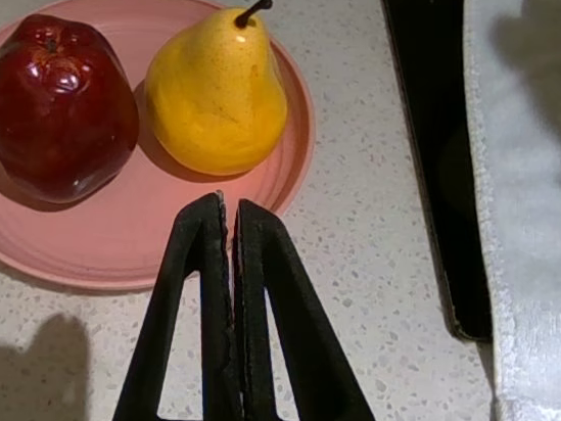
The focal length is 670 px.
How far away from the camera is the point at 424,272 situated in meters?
0.330

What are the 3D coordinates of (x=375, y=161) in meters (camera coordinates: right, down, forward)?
(0.047, -0.025, 0.361)

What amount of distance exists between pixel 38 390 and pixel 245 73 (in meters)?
0.172

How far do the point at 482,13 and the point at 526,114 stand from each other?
0.227ft

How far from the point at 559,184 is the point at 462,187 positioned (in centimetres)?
4.6

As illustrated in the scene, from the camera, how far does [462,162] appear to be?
14.10 inches

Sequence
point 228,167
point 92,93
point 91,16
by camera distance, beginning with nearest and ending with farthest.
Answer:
point 92,93, point 228,167, point 91,16

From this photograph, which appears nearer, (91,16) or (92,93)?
(92,93)

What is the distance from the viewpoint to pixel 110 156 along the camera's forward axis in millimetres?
302

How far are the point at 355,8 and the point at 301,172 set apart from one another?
148 mm

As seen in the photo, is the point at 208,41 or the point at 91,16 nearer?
the point at 208,41

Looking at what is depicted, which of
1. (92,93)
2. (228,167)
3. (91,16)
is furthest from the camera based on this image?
(91,16)

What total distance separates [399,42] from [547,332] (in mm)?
182

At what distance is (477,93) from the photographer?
36.8 centimetres

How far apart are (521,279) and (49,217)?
0.732ft

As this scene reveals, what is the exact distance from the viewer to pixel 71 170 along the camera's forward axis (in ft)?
0.938

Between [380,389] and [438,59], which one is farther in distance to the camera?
[438,59]

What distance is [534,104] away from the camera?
0.379 m

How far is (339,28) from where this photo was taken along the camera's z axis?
0.413 meters

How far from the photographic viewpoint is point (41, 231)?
0.315m

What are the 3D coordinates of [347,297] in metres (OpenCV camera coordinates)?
(0.030, 0.041, 0.319)

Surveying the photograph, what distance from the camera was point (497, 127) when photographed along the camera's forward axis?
1.187 ft

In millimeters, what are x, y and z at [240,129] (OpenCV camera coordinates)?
(-20, -39, 323)
